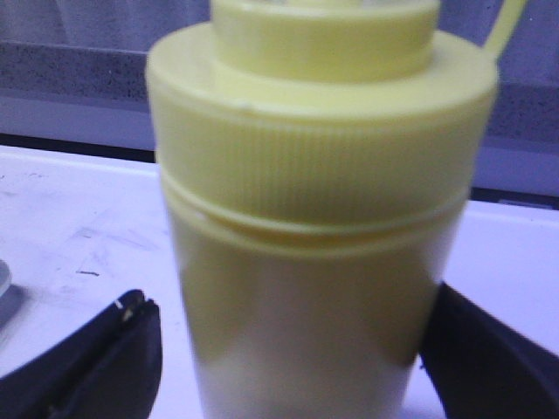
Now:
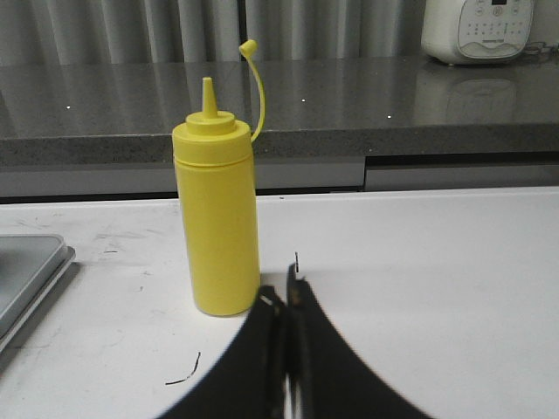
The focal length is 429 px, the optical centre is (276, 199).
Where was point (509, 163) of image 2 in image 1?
out of view
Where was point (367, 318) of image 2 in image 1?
out of view
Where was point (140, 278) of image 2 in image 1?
hidden
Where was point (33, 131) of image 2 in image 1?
[14, 31]
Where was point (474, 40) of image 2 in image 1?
out of view
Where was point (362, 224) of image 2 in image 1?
out of view
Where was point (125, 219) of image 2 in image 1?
[134, 201]
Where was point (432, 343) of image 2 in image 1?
out of view
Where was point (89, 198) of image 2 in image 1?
[94, 151]
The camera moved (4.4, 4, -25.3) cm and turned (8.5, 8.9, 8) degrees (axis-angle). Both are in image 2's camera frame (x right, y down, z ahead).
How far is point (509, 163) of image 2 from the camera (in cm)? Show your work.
Match in image 1: out of view, so can't triangulate
Estimated depth ≈ 59.5 cm
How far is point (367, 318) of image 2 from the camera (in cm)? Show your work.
Match in image 1: out of view, so can't triangulate
Estimated depth ≈ 37.4 cm
